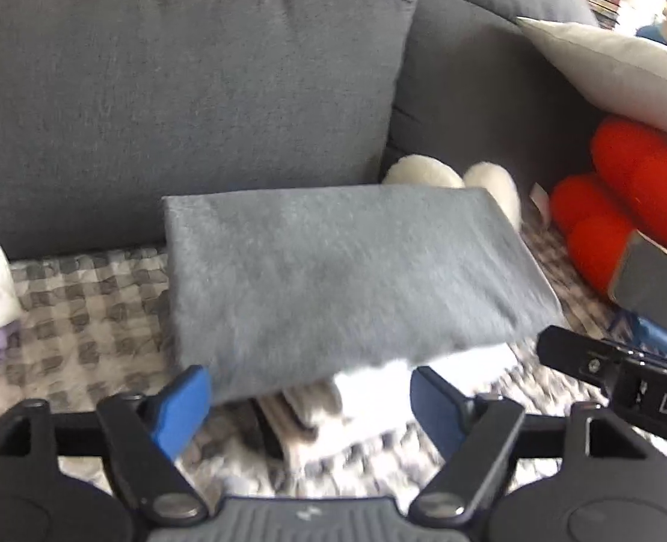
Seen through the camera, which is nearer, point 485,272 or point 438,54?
point 485,272

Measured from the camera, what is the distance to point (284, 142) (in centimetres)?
39.3

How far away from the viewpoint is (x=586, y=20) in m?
0.63

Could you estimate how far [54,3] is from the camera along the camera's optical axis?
0.895ft

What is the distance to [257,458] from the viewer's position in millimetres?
268

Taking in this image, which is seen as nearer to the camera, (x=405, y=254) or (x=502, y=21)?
(x=405, y=254)

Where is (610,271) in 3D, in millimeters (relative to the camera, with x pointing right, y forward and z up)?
(339, 475, 0)

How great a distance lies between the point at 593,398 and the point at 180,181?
0.43m

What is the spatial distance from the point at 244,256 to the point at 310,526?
0.21 m

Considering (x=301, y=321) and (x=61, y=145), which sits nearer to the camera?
(x=301, y=321)

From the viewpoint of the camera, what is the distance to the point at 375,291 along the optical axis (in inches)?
9.87

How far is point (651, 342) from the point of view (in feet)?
1.25

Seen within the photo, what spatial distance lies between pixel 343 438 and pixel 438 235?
15.3cm

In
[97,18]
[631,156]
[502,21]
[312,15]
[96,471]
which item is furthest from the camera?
[502,21]

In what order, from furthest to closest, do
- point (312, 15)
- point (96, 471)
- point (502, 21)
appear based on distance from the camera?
point (502, 21) → point (312, 15) → point (96, 471)

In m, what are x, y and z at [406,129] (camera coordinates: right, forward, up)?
(0.090, 0.528, 0.173)

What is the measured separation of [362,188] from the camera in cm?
32.5

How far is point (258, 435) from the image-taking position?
281 mm

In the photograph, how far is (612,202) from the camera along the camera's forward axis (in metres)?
0.53

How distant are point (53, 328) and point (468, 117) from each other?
52.3 cm

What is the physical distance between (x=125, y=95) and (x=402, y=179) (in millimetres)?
276

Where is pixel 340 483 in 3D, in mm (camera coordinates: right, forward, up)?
(6, 266, -136)

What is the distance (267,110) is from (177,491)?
361mm
